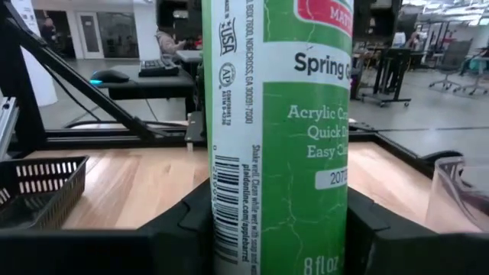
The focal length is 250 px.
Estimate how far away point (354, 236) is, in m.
0.067
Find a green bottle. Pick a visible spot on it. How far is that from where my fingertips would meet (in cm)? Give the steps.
Where the fingertips would meet: pixel (268, 180), depth ~ 10.9 cm
Green bottle: pixel (277, 41), depth ~ 5.9 cm
Forward = object depth - fingertip depth = 5.9 - 10.9 = -5.0 cm
Right of the fingertips ~ -0.3 cm
Down from the fingertips ~ -4.2 cm
Distance = sqrt(forward**2 + right**2 + down**2) = sqrt((-5.0)**2 + (-0.3)**2 + (-4.2)**2) = 6.5 cm
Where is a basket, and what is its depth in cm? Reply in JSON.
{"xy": [41, 182], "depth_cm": 34.9}
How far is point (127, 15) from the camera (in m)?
4.179
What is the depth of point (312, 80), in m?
0.061
